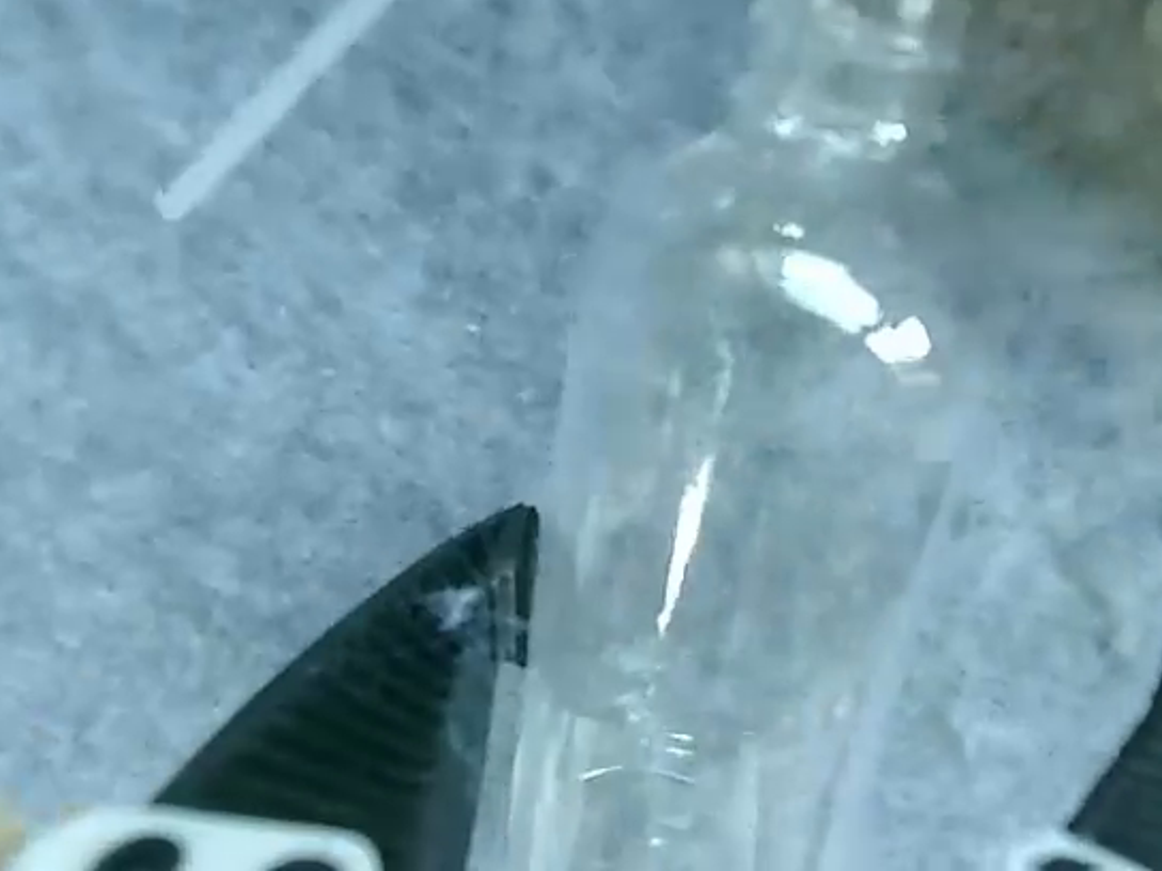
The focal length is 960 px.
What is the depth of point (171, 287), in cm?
12.0
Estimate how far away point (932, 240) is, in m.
0.113
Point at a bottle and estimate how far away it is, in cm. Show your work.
Position in the image: (746, 507)
Endpoints: (562, 406), (952, 456)
Apparent size = sqrt((952 - 562)**2 + (456 - 406)**2) = 393 px
Actual size ~ 5.0 cm
Distance from the camera = focal length * actual size / apparent size = 960 * 5.0 / 393 = 12.2 cm
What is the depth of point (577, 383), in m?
0.121
